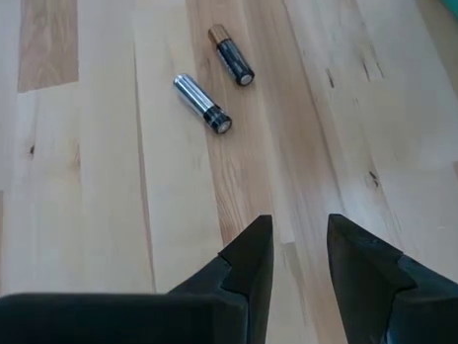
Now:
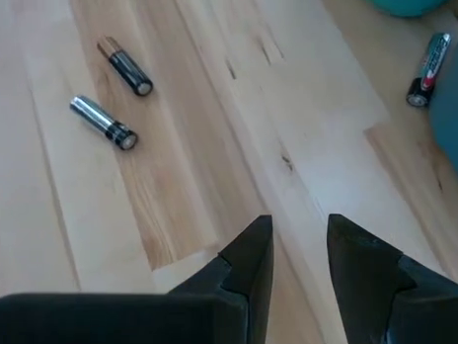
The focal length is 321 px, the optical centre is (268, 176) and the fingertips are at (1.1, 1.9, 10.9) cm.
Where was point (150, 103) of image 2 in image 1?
[248, 94]
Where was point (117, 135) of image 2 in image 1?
[216, 119]
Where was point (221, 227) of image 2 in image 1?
[300, 228]
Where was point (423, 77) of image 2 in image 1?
out of view
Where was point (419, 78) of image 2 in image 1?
out of view
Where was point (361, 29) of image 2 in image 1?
out of view
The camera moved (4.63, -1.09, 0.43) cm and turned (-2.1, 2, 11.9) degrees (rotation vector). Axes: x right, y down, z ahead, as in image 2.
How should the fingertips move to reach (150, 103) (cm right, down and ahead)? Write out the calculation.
Same point in image 1: (248, 94)
Lens distortion: small
With the camera's turn undone = (248, 94) rotated by (2.1, -2, -11.9) degrees = (219, 88)
Shift in x = 219 - 150 = 69 px
Pixels from centre = 219 - 268 = -49 px
Depth = (focal length · move right - pixels from centre · move ahead) / shift = (321 · 4.63 - (-49) · 0.43) / 69 = (1486.23 - (-21.07)) / 69 = 1507.3 / 69 = 21.8 cm
Right of the camera = (x - centre x) · depth / focal length = (150 - 268) · 21.8 / 321 = -8.0 cm
Down from the camera = (y - centre y) · depth / focal length = (103 - 176) · 21.8 / 321 = -5.0 cm
From the fingertips = (right, down, depth) - fingertips = (-8.0, -5.0, 21.8) - (1.1, 1.9, 10.9) = (-9.1, -6.9, 10.9) cm
Is that point where the fingertips would close? no
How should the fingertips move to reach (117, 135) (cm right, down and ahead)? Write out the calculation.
Same point in image 1: (216, 119)
Lens distortion: small
With the camera's turn undone = (216, 119) rotated by (2.1, -2, -11.9) degrees = (192, 120)
Shift in x = 192 - 117 = 75 px
Pixels from centre = 192 - 268 = -76 px
Depth = (focal length · move right - pixels from centre · move ahead) / shift = (321 · 4.63 - (-76) · 0.43) / 75 = (1486.23 - (-32.68)) / 75 = 1518.91 / 75 = 20.3 cm
Right of the camera = (x - centre x) · depth / focal length = (117 - 268) · 20.3 / 321 = -9.5 cm
Down from the camera = (y - centre y) · depth / focal length = (135 - 176) · 20.3 / 321 = -2.6 cm
From the fingertips = (right, down, depth) - fingertips = (-9.5, -2.6, 20.3) - (1.1, 1.9, 10.9) = (-10.6, -4.5, 9.4) cm
Is that point where the fingertips would close? no
